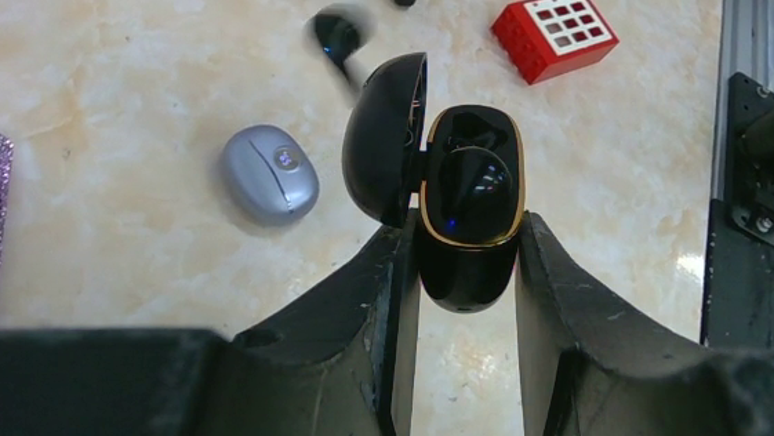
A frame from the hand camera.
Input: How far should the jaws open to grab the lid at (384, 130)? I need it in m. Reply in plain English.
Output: From the image, the width of the lid at (384, 130) is estimated at 0.016 m.
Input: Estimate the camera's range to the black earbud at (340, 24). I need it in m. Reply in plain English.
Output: Along the camera's viewing axis, the black earbud at (340, 24) is 0.455 m out.
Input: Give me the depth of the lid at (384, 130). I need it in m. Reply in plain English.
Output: The lid at (384, 130) lies at roughly 0.120 m from the camera.
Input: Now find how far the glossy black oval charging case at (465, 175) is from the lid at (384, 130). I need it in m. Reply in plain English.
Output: The actual distance between the lid at (384, 130) and the glossy black oval charging case at (465, 175) is close to 0.019 m.
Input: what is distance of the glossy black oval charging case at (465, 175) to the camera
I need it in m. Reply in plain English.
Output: From the look of it, the glossy black oval charging case at (465, 175) is 0.123 m from the camera.
